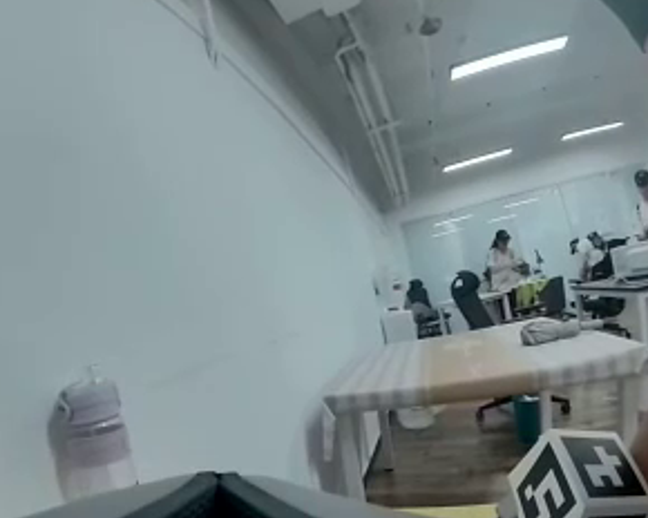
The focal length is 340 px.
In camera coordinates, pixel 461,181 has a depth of 5.9 m.
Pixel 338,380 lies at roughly 1.4 m from the camera.
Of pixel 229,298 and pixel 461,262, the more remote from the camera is pixel 461,262.
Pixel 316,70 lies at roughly 3.2 m from the camera.
